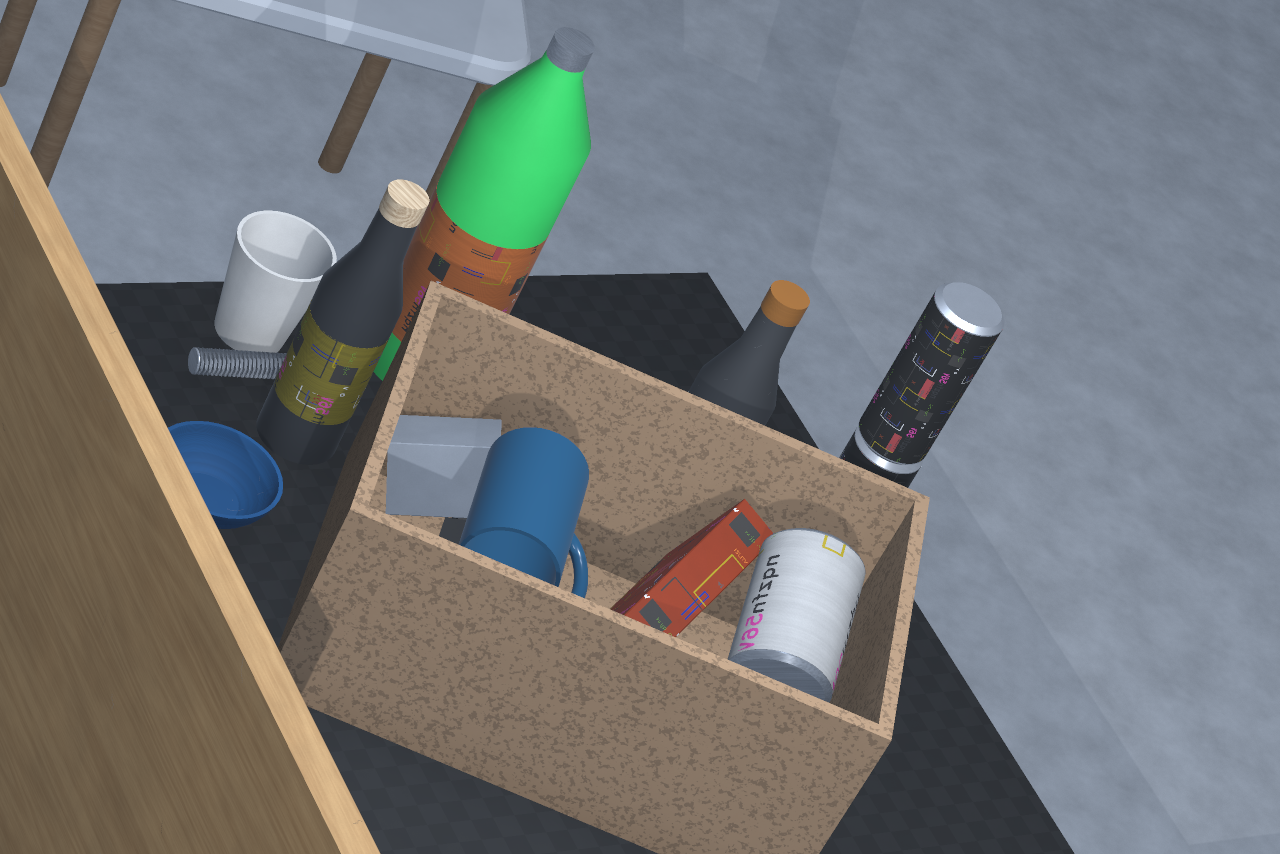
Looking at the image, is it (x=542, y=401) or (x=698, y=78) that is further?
(x=698, y=78)

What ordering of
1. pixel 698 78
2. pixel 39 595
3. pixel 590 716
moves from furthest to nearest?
pixel 698 78, pixel 590 716, pixel 39 595

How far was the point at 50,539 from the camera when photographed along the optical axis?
6.676 feet

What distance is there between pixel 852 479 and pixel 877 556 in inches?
2.71

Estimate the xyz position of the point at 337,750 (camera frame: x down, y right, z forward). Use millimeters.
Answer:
(212, -199, 2542)

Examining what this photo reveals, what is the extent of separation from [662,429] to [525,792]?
11.17 inches

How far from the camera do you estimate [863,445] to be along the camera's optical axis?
2.72 m

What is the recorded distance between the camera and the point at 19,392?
6.755 ft

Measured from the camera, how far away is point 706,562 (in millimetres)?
2621

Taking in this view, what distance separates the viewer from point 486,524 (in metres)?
2.52

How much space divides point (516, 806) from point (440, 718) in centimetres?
8.0

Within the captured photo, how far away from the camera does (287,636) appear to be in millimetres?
2535

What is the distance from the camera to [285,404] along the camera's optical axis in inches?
106.69

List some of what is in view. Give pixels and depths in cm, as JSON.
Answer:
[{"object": "can", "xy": [931, 373], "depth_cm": 266.4}, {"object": "bottle", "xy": [502, 185], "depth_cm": 271.3}]

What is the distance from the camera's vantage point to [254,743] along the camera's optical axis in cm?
186.1

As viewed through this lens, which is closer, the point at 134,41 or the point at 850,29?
the point at 134,41

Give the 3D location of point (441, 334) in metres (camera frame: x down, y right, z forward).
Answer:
(-0.064, -0.137, 2.675)

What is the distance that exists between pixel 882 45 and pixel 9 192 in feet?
9.64
